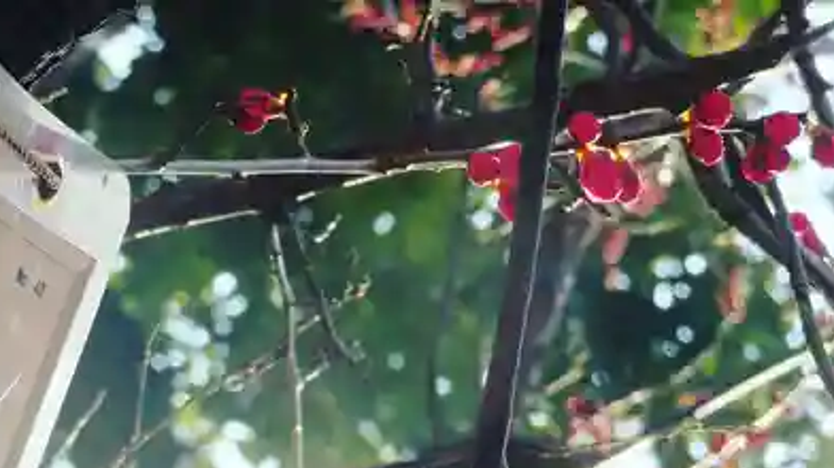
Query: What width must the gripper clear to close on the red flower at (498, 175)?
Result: 0.011 metres.
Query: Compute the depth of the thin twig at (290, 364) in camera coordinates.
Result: 0.544 metres.
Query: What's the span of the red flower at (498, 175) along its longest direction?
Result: 0.016 metres.
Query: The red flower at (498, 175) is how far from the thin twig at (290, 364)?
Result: 0.136 metres.
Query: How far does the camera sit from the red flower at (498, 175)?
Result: 0.423 metres.
